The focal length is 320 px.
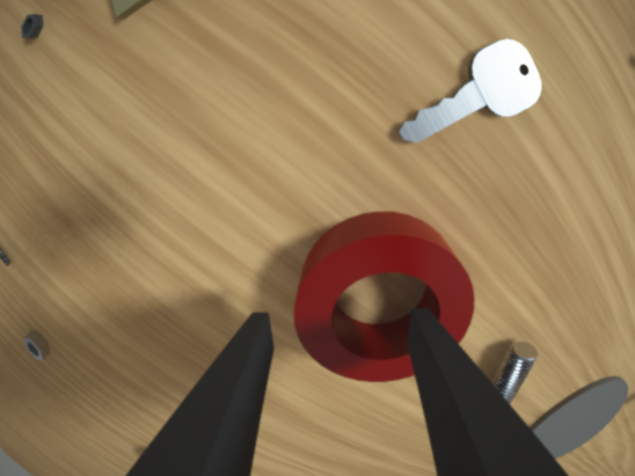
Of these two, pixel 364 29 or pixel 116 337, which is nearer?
pixel 364 29

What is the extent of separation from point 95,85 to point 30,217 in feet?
0.239

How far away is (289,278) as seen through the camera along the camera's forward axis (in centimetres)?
10.8

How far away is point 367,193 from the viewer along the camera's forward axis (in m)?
0.095

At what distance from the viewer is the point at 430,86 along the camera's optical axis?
0.081 meters

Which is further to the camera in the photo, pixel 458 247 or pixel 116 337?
pixel 116 337

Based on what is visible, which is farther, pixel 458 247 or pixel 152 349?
pixel 152 349

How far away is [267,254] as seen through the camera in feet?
0.345

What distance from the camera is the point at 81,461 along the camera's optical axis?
0.219 metres

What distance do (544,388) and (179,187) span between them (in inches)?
7.47

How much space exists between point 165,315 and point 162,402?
6.5 cm

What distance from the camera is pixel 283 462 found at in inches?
6.27

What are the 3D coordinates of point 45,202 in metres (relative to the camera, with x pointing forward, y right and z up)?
(0.104, -0.116, 0.015)

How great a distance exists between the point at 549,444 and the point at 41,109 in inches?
12.91

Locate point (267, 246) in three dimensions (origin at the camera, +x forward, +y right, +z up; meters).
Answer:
(0.104, -0.016, -0.003)

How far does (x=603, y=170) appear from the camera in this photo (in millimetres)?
83

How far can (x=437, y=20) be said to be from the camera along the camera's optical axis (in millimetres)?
73
